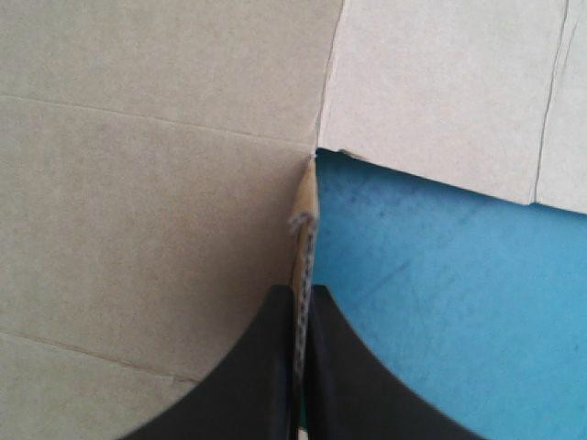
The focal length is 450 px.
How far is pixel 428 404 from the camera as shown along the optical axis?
69 mm

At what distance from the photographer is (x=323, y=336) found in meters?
0.09

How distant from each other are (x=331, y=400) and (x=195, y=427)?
2.1 centimetres

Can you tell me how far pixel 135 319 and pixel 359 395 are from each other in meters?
0.13

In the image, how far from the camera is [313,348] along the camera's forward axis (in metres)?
0.09

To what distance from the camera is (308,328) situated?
0.317 feet

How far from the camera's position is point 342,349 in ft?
0.28

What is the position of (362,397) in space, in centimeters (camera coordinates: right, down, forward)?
(1.1, 3.1, 7.1)

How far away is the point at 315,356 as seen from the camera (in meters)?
0.09

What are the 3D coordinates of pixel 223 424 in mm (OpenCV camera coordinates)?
(-9, 31, 62)

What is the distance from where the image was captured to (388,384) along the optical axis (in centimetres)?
7.5

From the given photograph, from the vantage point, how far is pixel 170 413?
0.215 ft

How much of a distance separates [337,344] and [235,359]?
0.066ft

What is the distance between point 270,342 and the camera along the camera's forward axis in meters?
0.09

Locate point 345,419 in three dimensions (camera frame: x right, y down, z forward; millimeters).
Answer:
(7, 31, 64)
